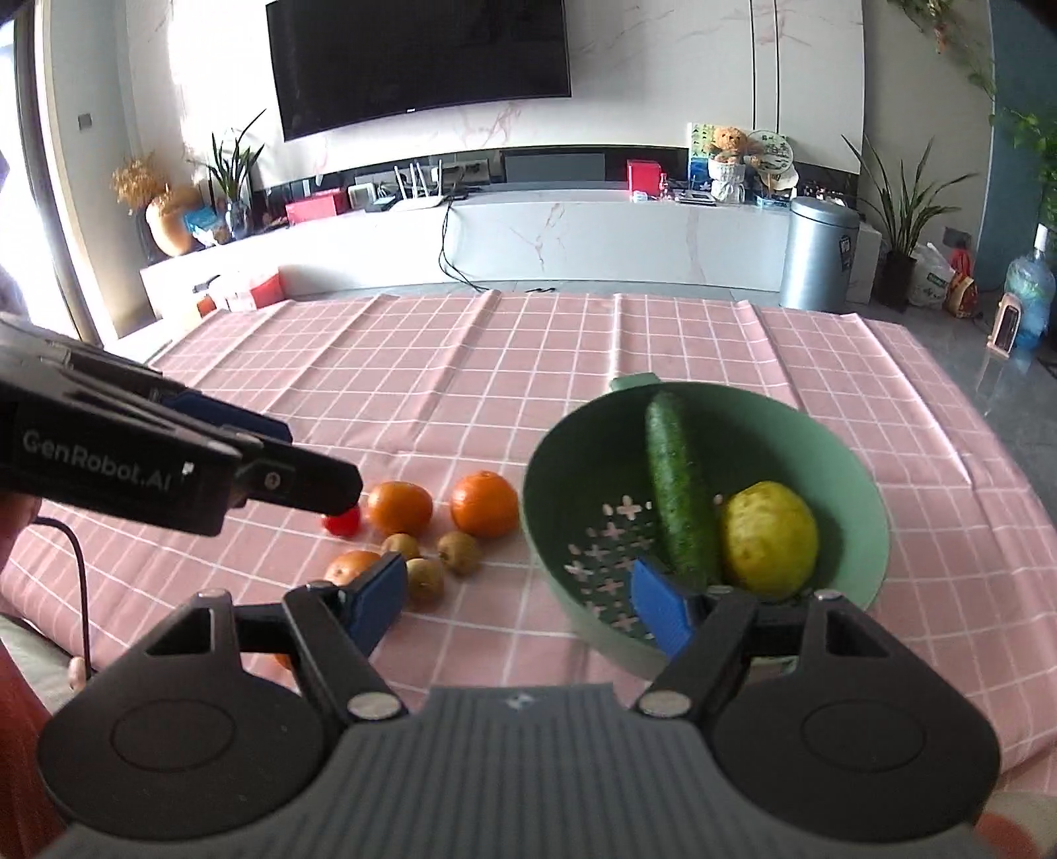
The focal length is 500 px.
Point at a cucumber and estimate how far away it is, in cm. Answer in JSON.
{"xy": [688, 517], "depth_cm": 25.5}
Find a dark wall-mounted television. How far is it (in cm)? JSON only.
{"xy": [347, 61], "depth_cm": 140.8}
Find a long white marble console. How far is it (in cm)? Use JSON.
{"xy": [501, 234], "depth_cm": 168.2}
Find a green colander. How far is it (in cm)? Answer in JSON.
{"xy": [588, 520], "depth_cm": 31.3}
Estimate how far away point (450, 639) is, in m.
0.27
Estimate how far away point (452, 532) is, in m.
0.30
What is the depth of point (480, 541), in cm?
32.2
